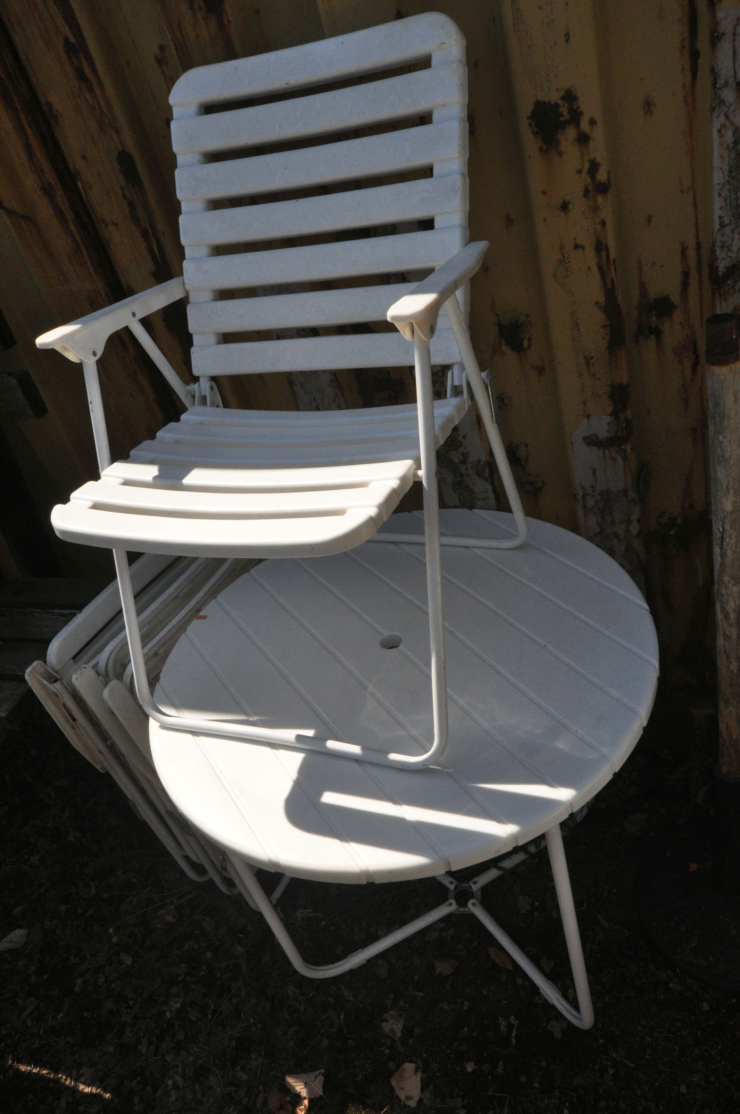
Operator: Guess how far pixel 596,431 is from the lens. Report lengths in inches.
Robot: 72.8 inches
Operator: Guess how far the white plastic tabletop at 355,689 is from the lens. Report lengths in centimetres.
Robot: 157.9 centimetres
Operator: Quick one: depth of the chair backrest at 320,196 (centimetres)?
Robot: 176.9 centimetres
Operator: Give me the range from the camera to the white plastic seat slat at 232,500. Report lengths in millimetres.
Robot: 1468 millimetres
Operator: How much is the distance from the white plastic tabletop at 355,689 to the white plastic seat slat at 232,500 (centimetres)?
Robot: 33.0 centimetres
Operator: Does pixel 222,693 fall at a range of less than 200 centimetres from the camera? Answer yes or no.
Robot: yes
